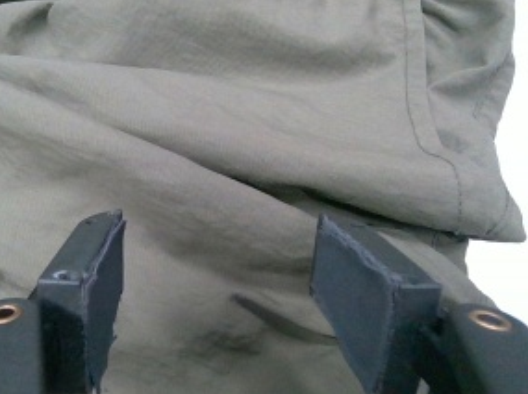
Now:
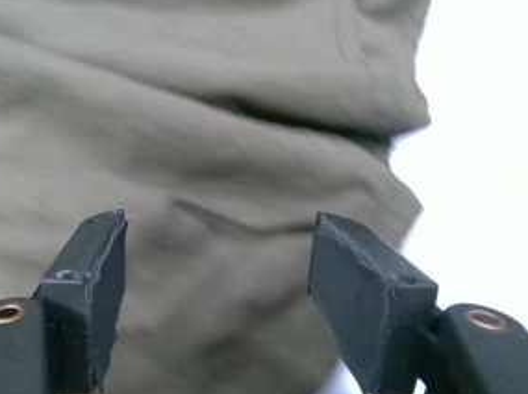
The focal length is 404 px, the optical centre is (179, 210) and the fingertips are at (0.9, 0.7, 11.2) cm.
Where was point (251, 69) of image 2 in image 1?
[318, 154]
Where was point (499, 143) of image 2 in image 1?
out of view
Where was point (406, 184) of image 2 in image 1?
[484, 292]
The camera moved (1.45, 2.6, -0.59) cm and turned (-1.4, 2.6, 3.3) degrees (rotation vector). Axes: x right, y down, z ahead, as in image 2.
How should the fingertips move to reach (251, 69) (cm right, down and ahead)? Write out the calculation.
Match in image 1: (318, 154)
Lens distortion: small
Corrected for the turn = (318, 154) rotated by (1.4, -2.6, -3.3) degrees = (295, 137)
Parallax in y = 137 - 69 = 68 px
Pixels from centre = 137 - 210 = -73 px
Depth = (focal length · move down - pixels from centre · move ahead) / parallax = (404 · 2.6 - (-73) · (-0.59)) / 68 = (1050.4 - 43.07) / 68 = 1007.33 / 68 = 14.8 cm
Right of the camera = (x - centre x) · depth / focal length = (251 - 179) · 14.8 / 404 = 2.6 cm
Down from the camera = (y - centre y) · depth / focal length = (69 - 210) · 14.8 / 404 = -5.2 cm
From the fingertips = (right, down, depth) - fingertips = (2.6, -5.2, 14.8) - (0.9, 0.7, 11.2) = (1.7, -5.9, 3.6) cm
If I closed now, would that point be between the fingertips? no
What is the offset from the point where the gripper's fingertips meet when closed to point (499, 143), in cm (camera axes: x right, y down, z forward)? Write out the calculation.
Match in image 1: out of view, so can't triangulate
Depth by eye ≈ 15.1 cm
Right of the camera ≈ 12.1 cm
Down from the camera ≈ -2.6 cm
From the fingertips = (right, down, depth) - fingertips = (12.1, -2.6, 15.1) - (0.9, 0.7, 11.2) = (11.2, -3.3, 3.9) cm
If I closed now, would that point be between the fingertips? no
